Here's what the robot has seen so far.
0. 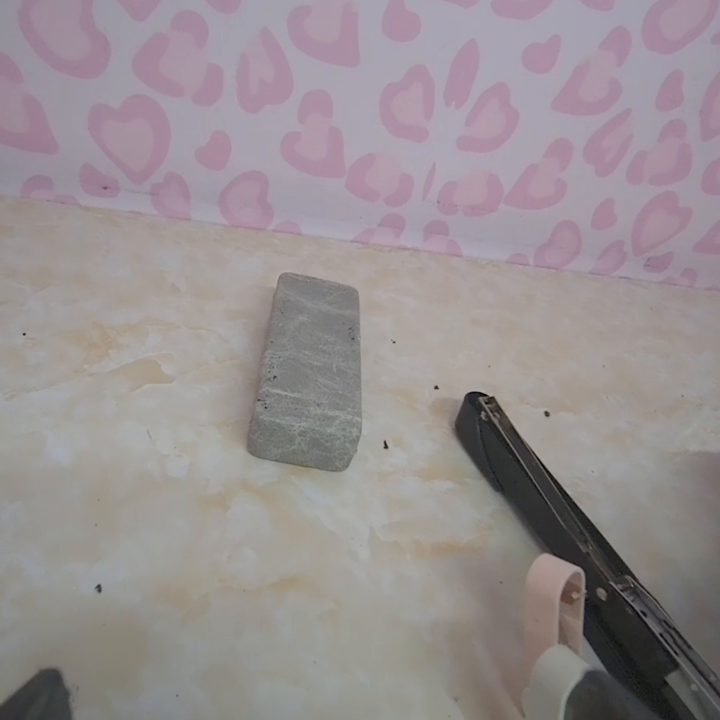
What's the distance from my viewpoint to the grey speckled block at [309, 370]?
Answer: Roughly 337 millimeters
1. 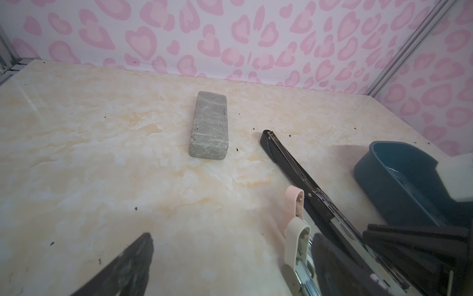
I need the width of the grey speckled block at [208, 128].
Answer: Roughly 65 millimeters
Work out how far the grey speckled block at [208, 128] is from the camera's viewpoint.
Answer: Roughly 299 millimeters
